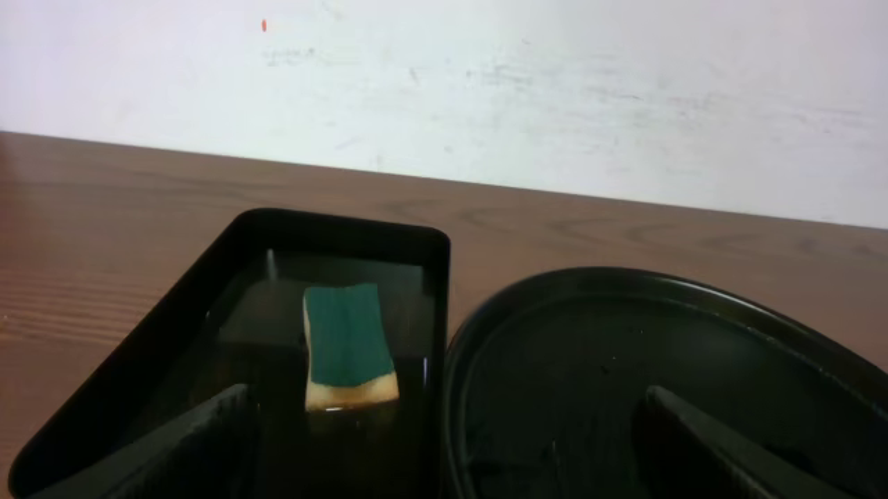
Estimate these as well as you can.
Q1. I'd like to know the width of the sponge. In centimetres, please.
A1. roughly 5 cm

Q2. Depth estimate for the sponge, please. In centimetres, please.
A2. roughly 27 cm

